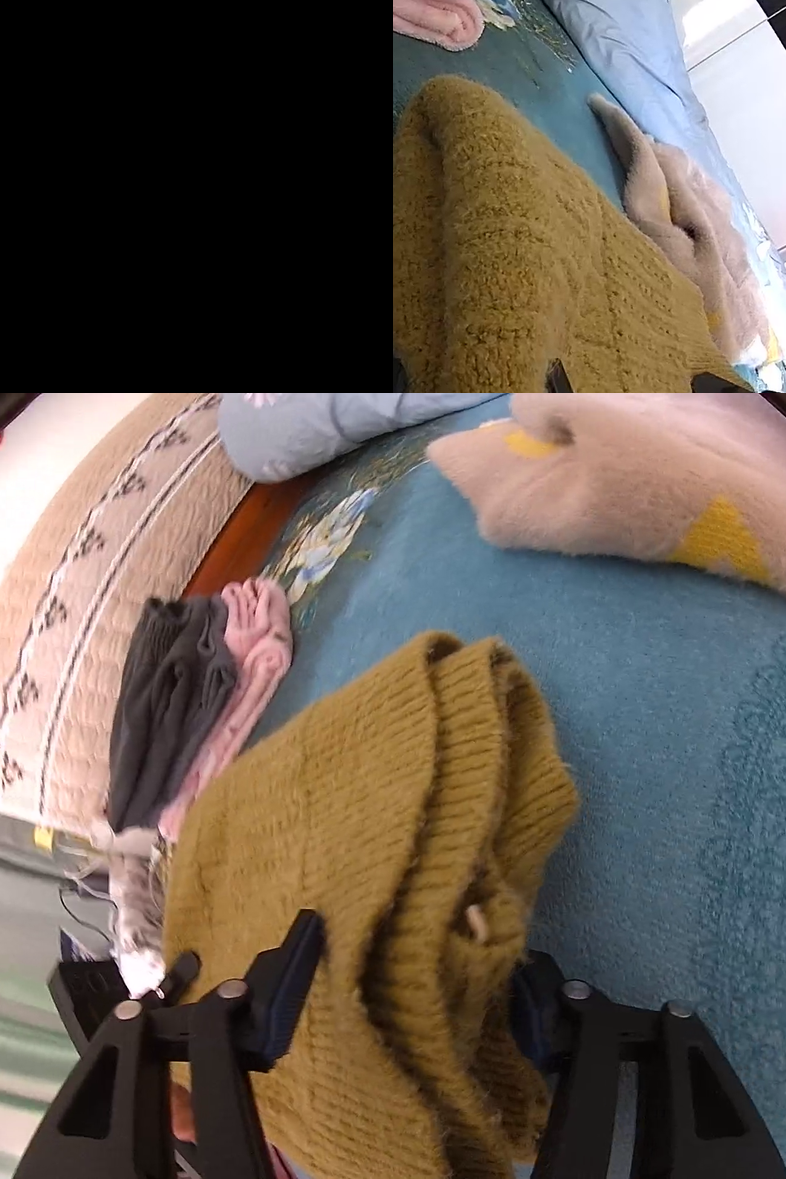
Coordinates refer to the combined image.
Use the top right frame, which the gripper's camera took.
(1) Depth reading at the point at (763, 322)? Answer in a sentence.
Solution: The distance between the lens and the point at (763, 322) is 0.564 m.
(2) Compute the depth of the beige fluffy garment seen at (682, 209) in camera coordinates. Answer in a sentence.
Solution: Looking through the camera, the beige fluffy garment seen at (682, 209) is about 0.494 m away.
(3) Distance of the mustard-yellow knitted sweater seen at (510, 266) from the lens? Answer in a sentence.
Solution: From the viewpoint of this photo, the mustard-yellow knitted sweater seen at (510, 266) is 0.115 m away.
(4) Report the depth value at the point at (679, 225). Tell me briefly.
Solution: The point at (679, 225) is at a depth of 0.488 m.
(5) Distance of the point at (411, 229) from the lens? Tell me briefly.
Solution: The depth of the point at (411, 229) is 0.136 m.
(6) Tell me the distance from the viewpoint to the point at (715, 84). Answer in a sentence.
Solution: Looking through the camera, the point at (715, 84) is about 1.921 m away.
